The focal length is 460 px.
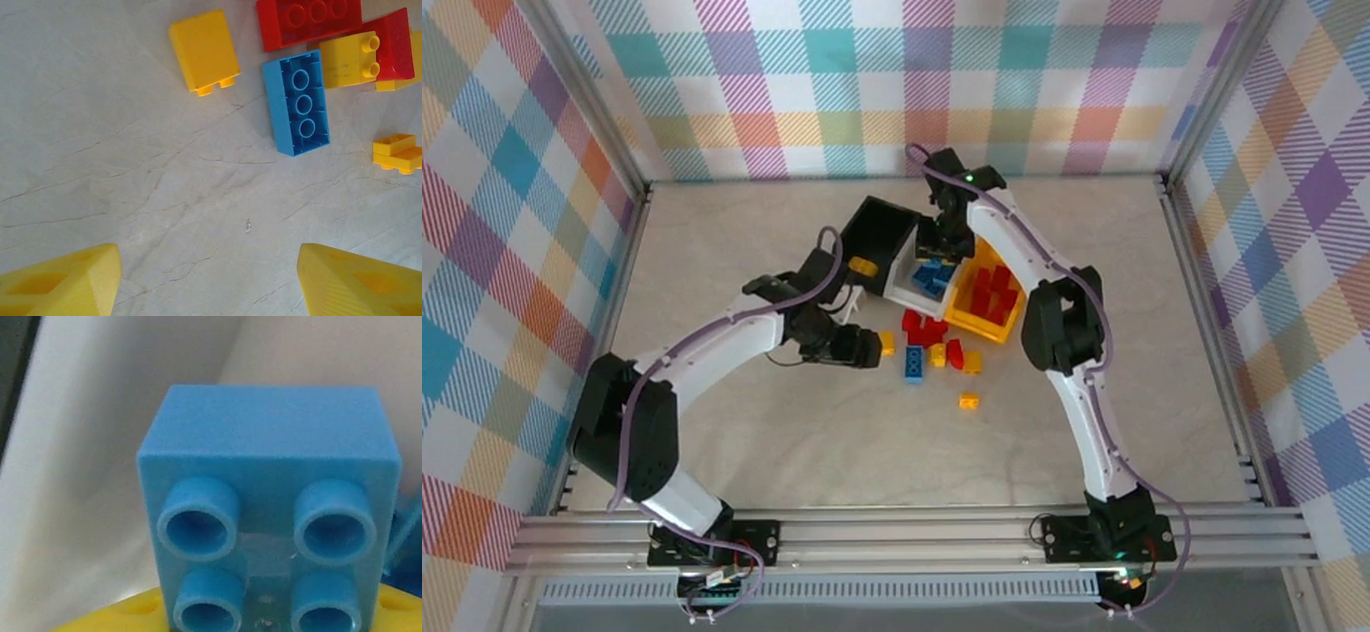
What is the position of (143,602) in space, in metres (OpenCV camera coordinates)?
(-0.012, 0.023, 0.085)

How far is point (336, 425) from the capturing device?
61 mm

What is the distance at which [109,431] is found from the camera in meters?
0.095

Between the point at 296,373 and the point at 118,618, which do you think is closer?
the point at 118,618

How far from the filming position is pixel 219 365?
14.2cm

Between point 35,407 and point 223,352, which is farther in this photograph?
point 223,352

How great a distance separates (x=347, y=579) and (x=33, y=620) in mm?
77

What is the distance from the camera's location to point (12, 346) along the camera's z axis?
78 millimetres

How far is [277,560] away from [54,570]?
60 mm

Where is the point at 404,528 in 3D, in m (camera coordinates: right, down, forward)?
(0.042, 0.012, 0.096)

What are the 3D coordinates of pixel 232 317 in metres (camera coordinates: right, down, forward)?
(0.006, -0.046, 0.131)

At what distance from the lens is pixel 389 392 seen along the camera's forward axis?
131mm

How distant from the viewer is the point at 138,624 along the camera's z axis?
3.02 inches

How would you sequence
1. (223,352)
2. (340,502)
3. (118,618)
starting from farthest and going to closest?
(223,352), (118,618), (340,502)

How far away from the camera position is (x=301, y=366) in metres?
0.139

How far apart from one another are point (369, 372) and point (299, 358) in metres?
0.022

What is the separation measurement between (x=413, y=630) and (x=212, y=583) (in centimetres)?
3.2

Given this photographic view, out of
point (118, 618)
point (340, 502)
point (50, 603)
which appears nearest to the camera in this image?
point (340, 502)

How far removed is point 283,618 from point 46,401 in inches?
2.10

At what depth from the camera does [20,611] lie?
0.339 ft

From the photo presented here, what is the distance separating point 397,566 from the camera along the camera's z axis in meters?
0.104

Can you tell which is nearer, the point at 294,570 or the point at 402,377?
the point at 294,570
